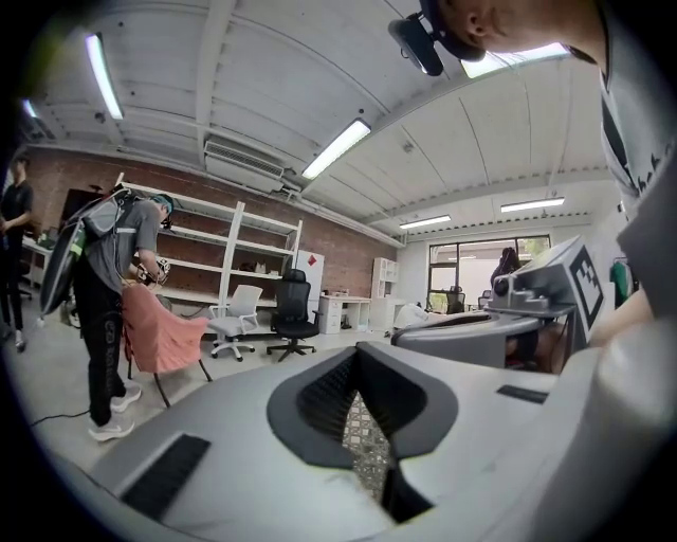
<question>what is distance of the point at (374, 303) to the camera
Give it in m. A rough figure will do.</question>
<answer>about 4.0 m</answer>
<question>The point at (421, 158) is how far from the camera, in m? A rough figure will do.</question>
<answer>about 1.7 m</answer>
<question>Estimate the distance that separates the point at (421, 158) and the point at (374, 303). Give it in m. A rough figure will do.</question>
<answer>about 3.3 m</answer>
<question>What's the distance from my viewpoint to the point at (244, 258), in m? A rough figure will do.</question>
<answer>about 2.2 m</answer>
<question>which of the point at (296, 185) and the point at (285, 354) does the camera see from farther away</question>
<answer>the point at (296, 185)</answer>
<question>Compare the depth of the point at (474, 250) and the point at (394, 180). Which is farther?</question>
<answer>the point at (474, 250)</answer>
